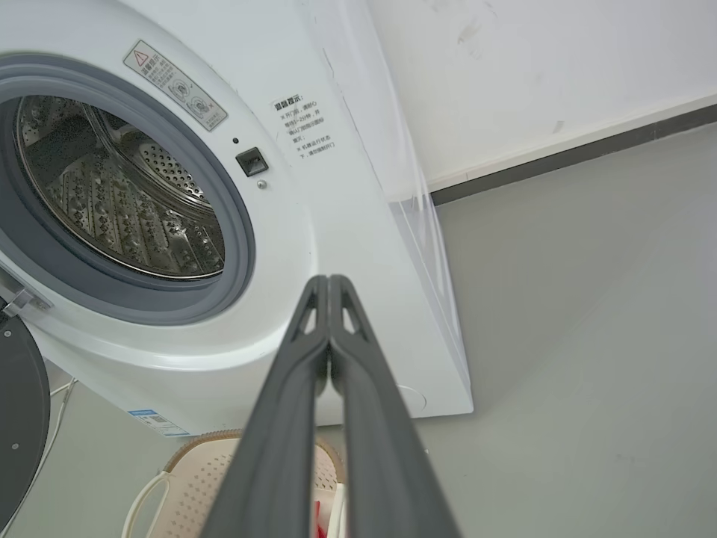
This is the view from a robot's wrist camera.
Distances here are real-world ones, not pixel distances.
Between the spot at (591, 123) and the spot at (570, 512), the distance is 76.4 cm.
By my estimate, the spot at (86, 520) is 69.0 cm from the camera.
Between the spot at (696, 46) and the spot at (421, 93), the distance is 52.1 cm.
